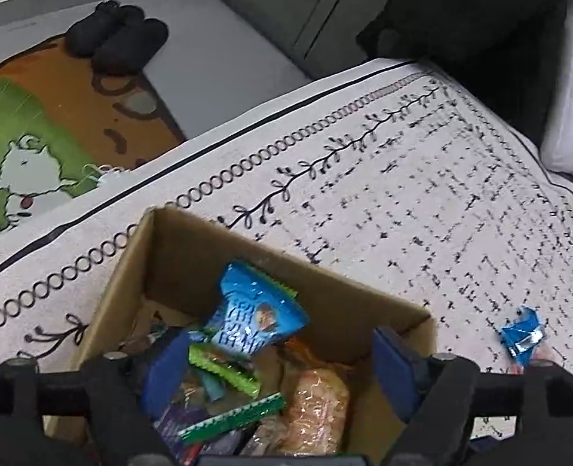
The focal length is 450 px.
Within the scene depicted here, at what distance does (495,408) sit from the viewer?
87 millimetres

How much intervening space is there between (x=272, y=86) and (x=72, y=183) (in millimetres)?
656

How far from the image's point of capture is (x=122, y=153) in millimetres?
870

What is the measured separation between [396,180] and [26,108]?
80.5 centimetres

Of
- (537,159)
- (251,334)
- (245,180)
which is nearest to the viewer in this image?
(251,334)

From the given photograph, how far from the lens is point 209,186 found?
0.319 meters

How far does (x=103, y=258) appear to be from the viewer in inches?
10.24

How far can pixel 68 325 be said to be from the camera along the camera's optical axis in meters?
0.231

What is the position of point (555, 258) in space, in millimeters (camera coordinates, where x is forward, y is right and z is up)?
(472, 329, -32)

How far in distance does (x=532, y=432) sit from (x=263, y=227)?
10.76 inches

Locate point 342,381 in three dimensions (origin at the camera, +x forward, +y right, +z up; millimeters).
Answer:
(259, 34, -90)

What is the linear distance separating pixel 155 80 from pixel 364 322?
0.973m

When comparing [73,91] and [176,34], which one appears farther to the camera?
[176,34]

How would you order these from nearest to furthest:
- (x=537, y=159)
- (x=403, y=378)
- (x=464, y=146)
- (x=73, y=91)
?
(x=403, y=378)
(x=464, y=146)
(x=537, y=159)
(x=73, y=91)

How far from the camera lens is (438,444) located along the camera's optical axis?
66 millimetres

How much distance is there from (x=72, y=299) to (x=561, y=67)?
646 mm

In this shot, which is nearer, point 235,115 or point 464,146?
point 464,146

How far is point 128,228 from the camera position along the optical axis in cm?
27.9

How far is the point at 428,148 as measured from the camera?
0.460 m

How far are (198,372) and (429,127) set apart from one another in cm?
39.3

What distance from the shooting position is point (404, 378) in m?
0.107

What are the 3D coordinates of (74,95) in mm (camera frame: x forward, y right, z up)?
(890, -477, 310)

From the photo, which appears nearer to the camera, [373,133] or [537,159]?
[373,133]
